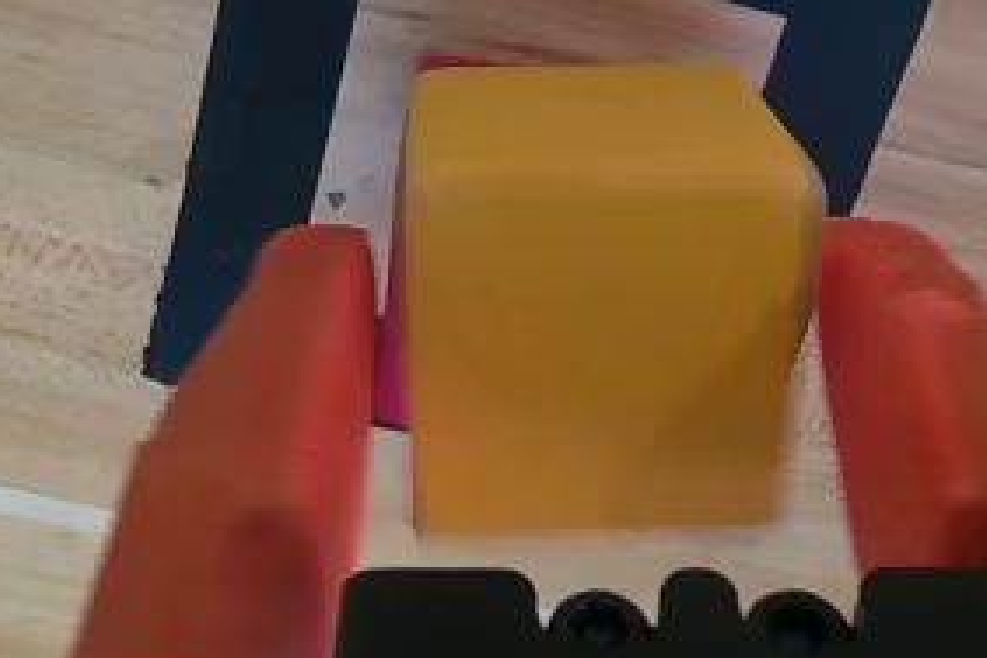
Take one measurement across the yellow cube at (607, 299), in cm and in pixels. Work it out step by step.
Actual size ≈ 3.8 cm
Endpoints: (407, 299), (810, 299)
Size in pixels = 810 - 407 = 403 px
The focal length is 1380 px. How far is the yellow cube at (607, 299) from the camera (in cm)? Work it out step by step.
Distance from the camera = focal length · actual size / size in pixels = 1380 · 3.8 / 403 = 13.0 cm
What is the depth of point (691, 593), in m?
0.087
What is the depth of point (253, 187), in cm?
21.3
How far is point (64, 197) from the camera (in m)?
0.213
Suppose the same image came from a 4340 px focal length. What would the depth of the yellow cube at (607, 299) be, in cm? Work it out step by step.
Distance from the camera = focal length · actual size / size in pixels = 4340 · 3.8 / 403 = 40.9 cm
